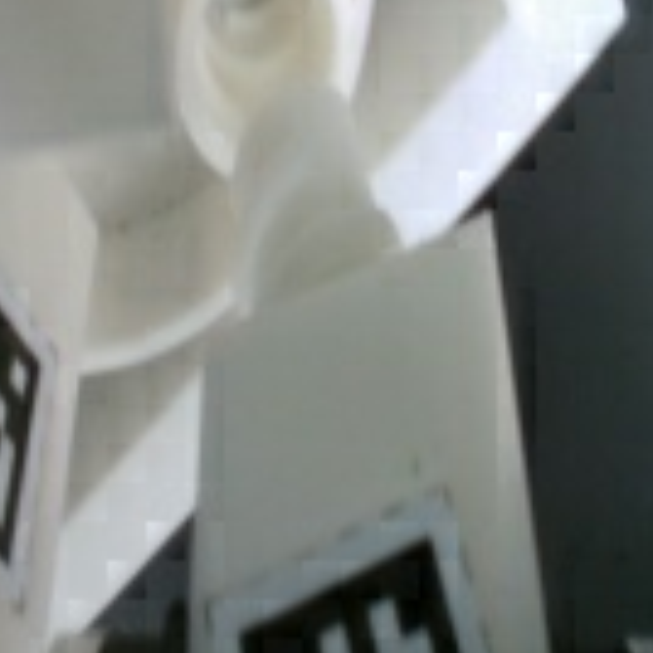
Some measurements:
(1) camera to pixel x=207, y=285 distance pls
(Unit: centimetres) Answer in a sentence.
Solution: The camera is 16.5 cm from pixel x=207, y=285.
(2) camera to pixel x=119, y=382 distance pls
(Unit: centimetres) Answer in a sentence.
Solution: The camera is 18.3 cm from pixel x=119, y=382.
(3) camera to pixel x=294, y=75 distance pls
(Unit: centimetres) Answer in a sentence.
Solution: The camera is 15.7 cm from pixel x=294, y=75.
